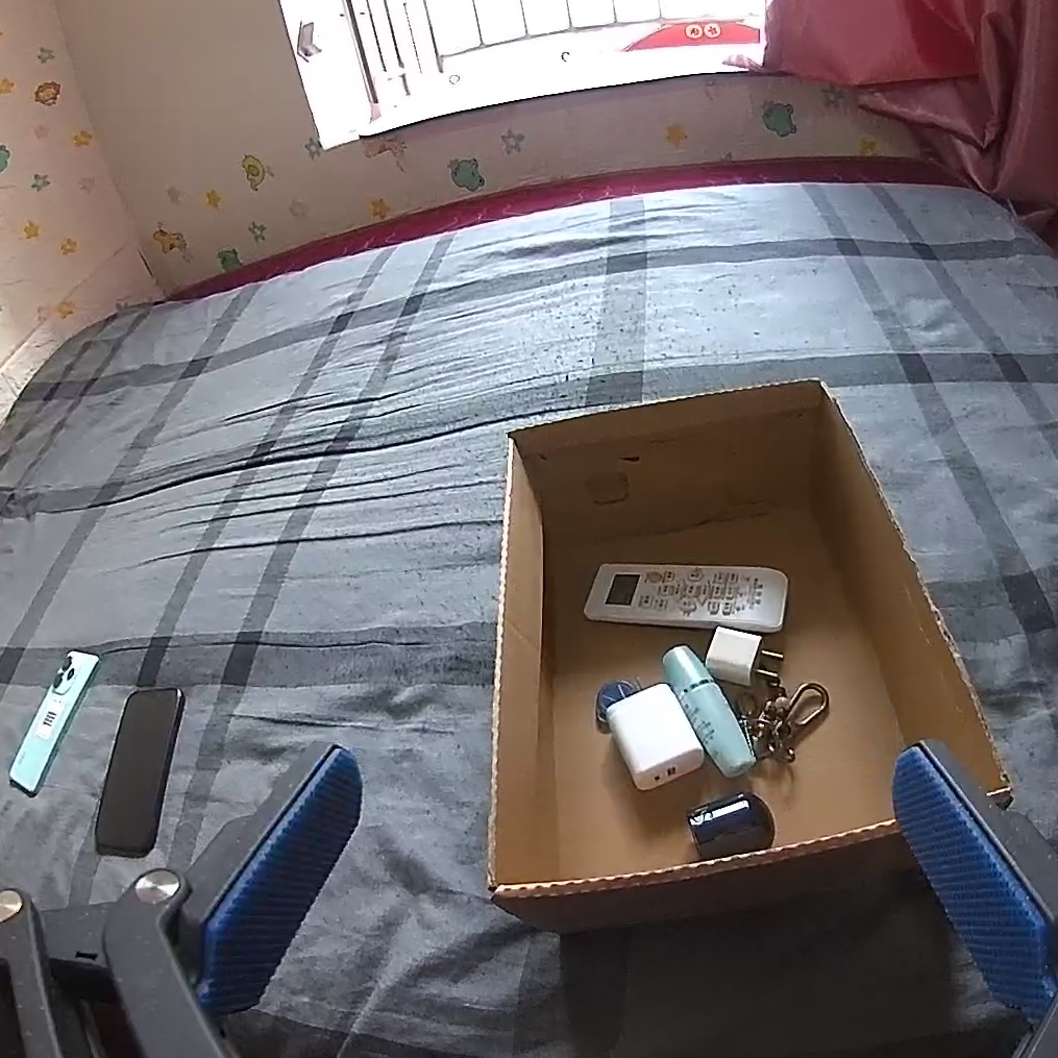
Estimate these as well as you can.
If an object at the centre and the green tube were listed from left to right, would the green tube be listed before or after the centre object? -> after
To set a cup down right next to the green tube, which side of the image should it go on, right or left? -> right
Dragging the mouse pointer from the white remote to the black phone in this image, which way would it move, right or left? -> left
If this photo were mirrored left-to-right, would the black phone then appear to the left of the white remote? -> no
